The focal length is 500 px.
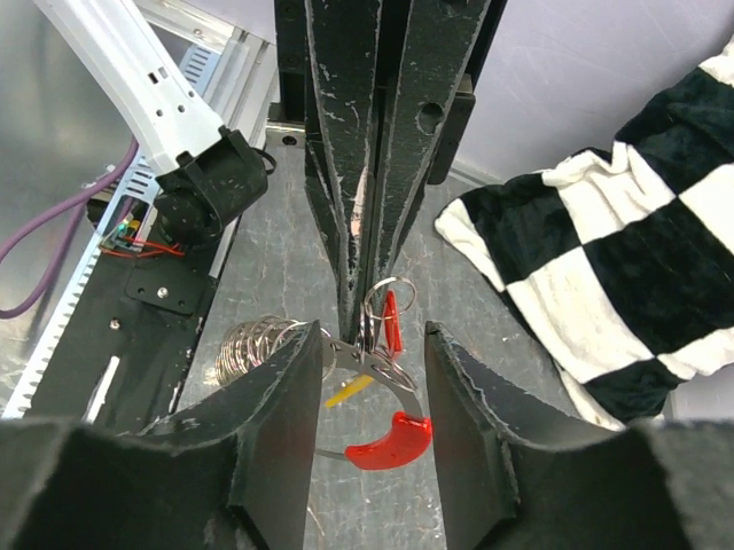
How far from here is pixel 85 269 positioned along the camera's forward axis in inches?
19.21

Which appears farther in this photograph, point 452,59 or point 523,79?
point 523,79

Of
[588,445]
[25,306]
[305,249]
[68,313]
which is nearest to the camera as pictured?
[588,445]

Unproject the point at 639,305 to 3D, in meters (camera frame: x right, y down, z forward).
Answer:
(0.320, 0.036, 0.572)

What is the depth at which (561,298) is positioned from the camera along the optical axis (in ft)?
2.06

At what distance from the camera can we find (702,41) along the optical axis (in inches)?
22.86

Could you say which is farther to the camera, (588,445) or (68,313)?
(68,313)

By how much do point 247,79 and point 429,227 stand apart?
0.31 m

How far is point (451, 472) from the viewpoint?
0.310ft

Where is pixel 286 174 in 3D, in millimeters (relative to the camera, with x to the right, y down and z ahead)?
(-101, -126, 626)

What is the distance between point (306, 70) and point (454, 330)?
51.4 cm

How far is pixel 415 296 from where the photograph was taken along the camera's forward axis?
63.6 centimetres

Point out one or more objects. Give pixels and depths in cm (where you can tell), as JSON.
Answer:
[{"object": "red key", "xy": [390, 320], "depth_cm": 17.9}, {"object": "keyring", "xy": [400, 398]}, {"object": "yellow key", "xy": [350, 392]}]

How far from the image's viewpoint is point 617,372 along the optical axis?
62.2cm

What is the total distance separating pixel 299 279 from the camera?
1.902ft

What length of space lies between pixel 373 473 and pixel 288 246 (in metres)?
0.27

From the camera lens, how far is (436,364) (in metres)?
0.12

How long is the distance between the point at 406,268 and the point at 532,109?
12.07 inches
